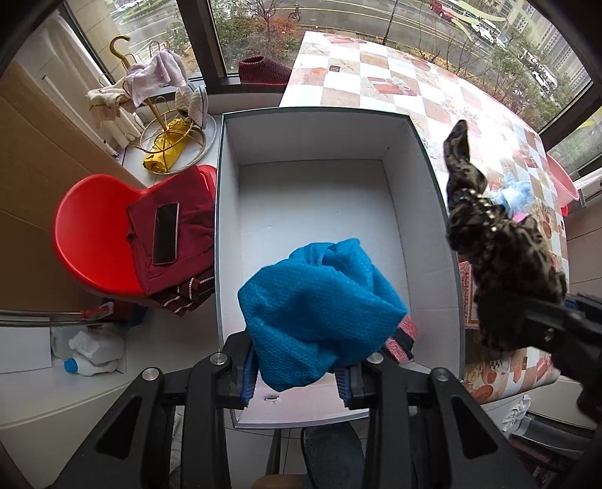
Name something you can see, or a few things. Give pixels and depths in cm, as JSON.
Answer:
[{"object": "crumpled blue knit cloth", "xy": [320, 305], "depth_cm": 6.3}, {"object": "large white open cardboard box", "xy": [320, 211], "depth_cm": 27.5}]

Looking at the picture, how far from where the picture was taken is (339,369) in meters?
0.072

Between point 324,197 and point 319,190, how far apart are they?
1.2 cm

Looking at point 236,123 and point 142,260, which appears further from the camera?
point 142,260

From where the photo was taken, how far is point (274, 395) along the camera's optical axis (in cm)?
20.2

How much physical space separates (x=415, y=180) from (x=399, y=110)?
208mm

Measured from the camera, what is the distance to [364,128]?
225mm

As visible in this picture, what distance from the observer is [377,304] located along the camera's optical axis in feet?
0.208

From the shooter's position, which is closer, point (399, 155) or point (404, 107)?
point (399, 155)

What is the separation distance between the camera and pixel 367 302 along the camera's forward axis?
63 millimetres

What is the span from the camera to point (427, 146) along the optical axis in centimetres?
30.4

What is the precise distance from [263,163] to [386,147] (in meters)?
0.165

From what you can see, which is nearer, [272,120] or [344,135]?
[272,120]

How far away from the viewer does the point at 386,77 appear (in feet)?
1.094

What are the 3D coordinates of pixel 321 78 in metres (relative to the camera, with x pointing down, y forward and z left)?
(-0.324, 0.326, -0.048)

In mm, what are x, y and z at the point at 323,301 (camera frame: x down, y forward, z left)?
(12, 63, -8)

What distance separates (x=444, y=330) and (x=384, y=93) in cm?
39.8

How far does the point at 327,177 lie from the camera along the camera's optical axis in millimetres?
284
